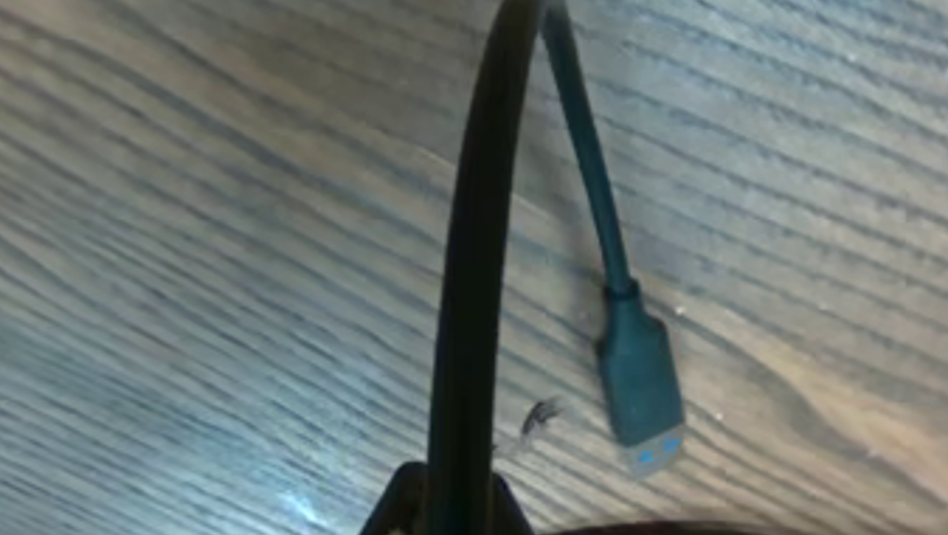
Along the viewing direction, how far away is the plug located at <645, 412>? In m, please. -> It's roughly 0.190 m from the lens.
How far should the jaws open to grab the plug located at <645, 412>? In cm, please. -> It's about 1.5 cm across.
